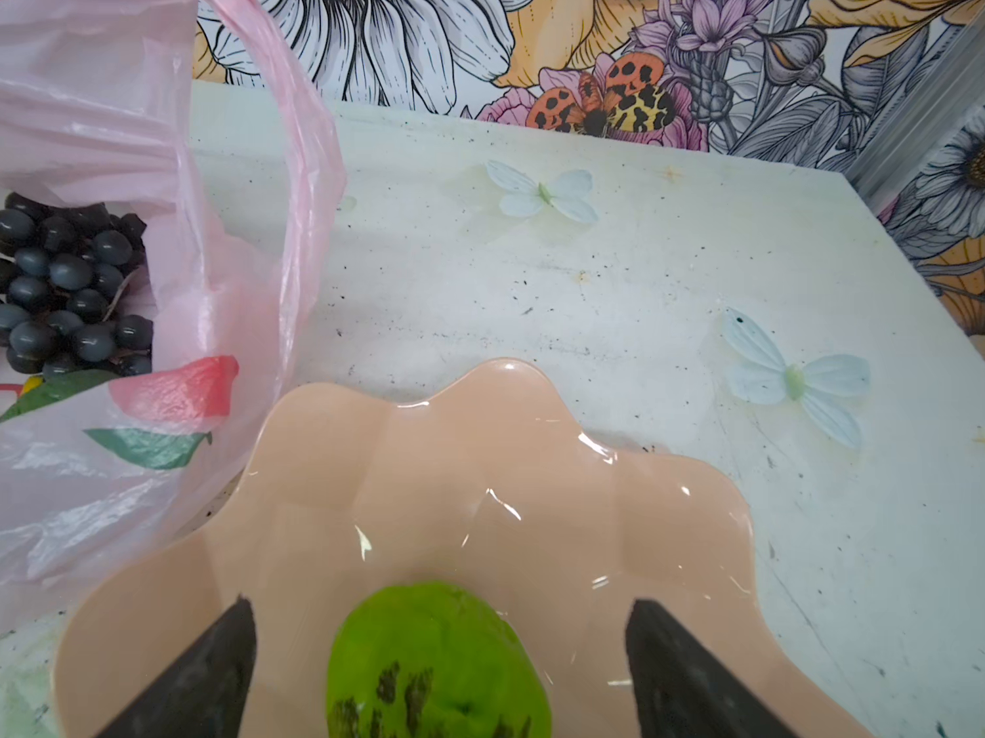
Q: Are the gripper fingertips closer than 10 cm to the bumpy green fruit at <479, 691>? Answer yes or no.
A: yes
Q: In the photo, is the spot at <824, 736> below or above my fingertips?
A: below
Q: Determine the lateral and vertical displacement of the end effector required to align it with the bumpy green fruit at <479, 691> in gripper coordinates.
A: right by 1.0 cm / down by 5.2 cm
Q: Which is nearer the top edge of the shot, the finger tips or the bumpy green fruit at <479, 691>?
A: the finger tips
